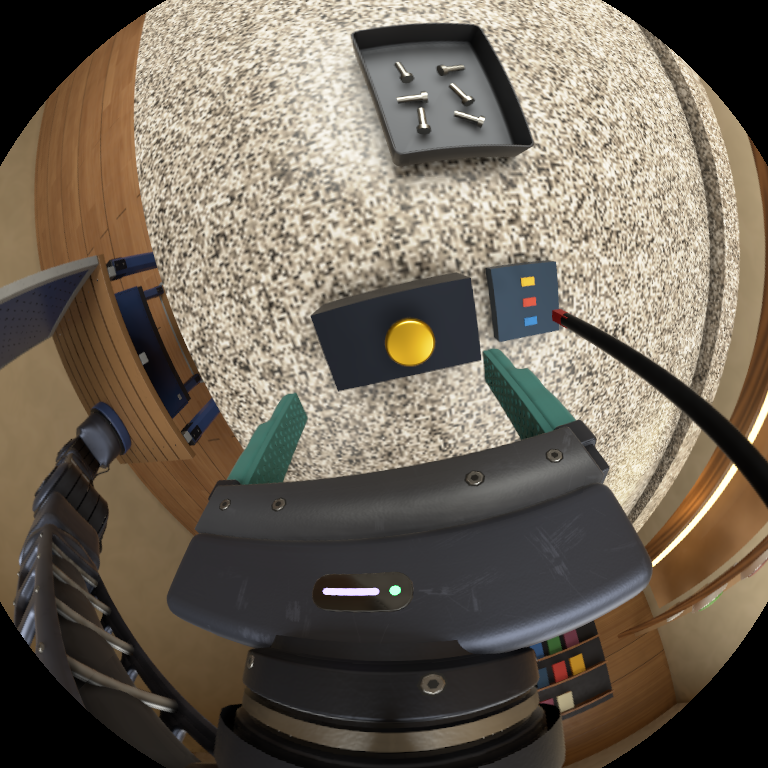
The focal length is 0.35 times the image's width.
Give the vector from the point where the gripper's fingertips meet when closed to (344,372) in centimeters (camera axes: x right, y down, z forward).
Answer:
(-5.0, -1.5, 16.2)

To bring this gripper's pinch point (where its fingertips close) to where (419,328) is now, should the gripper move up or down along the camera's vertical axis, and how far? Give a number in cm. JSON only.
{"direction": "up", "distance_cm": 5.6}

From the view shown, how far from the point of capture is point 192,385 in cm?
117.1

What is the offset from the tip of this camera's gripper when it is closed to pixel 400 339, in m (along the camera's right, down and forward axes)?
(0.013, -0.046, 0.111)

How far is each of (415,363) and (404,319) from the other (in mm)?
48

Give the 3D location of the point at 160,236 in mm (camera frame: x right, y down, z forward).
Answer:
(-358, -236, 271)

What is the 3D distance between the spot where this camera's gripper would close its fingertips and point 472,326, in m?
0.176

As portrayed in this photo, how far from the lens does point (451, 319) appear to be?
281mm

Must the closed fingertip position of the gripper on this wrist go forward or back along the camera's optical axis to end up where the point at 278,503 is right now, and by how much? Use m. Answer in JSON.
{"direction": "back", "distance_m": 0.090}

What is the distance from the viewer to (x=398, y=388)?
397mm

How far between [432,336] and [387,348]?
0.047 meters

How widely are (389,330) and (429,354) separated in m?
0.048

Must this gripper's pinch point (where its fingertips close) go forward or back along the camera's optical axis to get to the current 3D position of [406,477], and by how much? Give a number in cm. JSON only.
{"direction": "back", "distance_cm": 9.1}

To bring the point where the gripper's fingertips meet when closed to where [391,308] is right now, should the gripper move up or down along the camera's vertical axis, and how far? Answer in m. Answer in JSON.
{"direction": "up", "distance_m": 0.082}

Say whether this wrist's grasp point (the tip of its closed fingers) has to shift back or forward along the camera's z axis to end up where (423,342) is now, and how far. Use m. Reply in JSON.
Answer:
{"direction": "forward", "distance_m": 0.112}

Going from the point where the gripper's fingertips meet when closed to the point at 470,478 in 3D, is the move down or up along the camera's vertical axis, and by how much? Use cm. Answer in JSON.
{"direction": "down", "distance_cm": 2.0}

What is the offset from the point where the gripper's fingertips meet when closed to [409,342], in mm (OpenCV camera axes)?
(22, -43, 112)

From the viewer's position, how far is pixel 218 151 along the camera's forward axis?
219 millimetres

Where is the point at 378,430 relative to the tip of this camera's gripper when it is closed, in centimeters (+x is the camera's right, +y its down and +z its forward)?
(-1.2, 7.6, 28.4)

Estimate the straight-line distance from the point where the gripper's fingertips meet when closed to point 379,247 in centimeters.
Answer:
22.7
